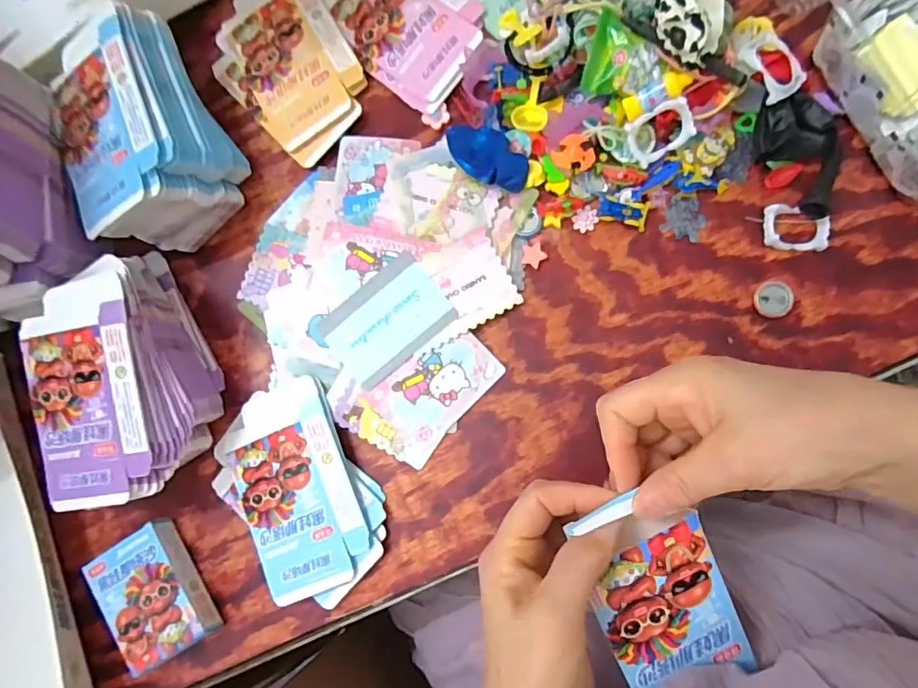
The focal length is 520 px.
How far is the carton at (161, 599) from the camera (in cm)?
38.5
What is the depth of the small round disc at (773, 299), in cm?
34.8
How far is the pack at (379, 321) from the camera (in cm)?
37.5
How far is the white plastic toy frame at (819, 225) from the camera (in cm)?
34.7
